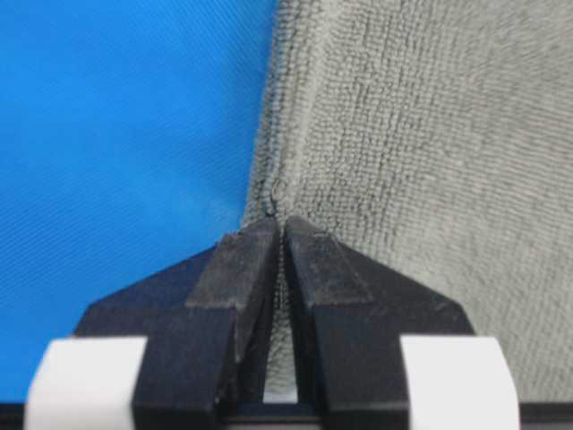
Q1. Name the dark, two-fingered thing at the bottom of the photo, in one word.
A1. Gripper

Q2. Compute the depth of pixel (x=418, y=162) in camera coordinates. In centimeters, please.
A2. Around 16.9 centimetres.

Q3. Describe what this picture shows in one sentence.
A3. A gripper with dark fingers and white parts is closed on or just above a grey cloth that lies over a bright blue surface.

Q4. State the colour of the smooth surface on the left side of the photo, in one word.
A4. Blue

